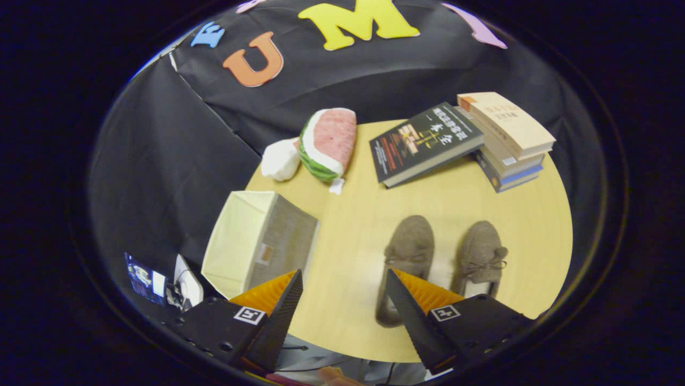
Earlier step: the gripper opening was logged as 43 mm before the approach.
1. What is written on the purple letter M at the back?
The letter M is yellow, not purple, and nothing appears to be written on it.
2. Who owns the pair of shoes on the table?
I can't tell from the photo who owns them.
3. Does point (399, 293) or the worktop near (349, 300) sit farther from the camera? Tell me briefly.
The worktop near (349, 300) is farther.
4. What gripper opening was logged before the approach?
43 mm
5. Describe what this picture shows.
A two-jawed gripper reaches over a round light wooden table holding an open bin, a pair of shoes, some books, a watermelon-slice toy and a white object, with colourful letters on black fabric behind.
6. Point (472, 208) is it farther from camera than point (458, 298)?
Yep
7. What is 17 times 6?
It is 102.
